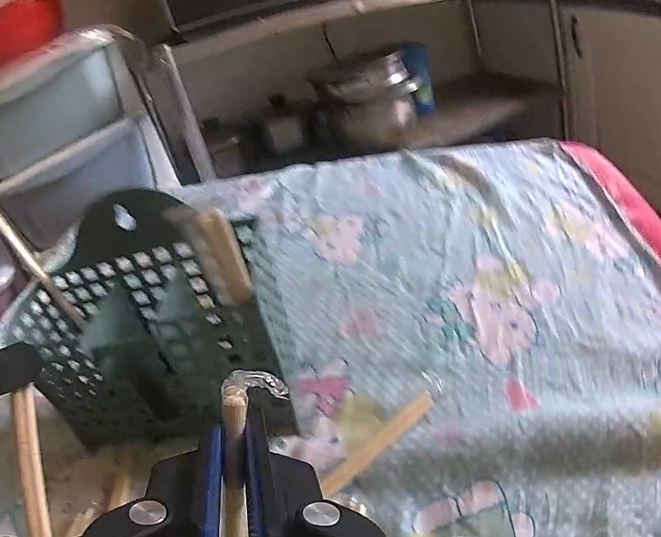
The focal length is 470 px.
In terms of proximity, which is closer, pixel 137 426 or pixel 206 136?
pixel 137 426

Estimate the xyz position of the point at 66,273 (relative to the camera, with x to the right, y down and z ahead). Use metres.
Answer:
(-0.189, 0.001, 0.298)

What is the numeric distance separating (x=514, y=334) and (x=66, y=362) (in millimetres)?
311

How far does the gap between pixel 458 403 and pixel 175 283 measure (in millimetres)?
197

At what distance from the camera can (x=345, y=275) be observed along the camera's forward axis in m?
0.426

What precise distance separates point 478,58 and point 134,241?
1.591 m

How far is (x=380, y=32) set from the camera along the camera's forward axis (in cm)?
129.7

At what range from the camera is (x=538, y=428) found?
0.795 ft

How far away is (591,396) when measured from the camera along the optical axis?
26.1cm

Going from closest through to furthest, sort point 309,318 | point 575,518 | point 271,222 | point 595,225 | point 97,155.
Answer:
point 575,518, point 309,318, point 595,225, point 271,222, point 97,155

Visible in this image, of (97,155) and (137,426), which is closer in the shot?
(137,426)

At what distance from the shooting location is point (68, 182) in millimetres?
699

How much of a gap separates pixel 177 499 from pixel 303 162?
103.3 centimetres

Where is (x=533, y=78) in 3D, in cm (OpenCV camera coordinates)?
(70.6, -63.3, 136.0)

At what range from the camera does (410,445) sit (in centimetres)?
26.0

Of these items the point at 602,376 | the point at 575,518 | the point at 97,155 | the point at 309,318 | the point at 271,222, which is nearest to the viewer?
the point at 575,518

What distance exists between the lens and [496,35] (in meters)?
1.399

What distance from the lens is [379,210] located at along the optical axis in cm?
51.4

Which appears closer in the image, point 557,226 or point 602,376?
point 602,376

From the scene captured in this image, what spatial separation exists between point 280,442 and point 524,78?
1.522 metres

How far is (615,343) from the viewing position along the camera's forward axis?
29.2 cm

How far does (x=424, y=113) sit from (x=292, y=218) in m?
0.820

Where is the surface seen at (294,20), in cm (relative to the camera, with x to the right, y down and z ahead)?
(-4.6, -45.7, 77.0)
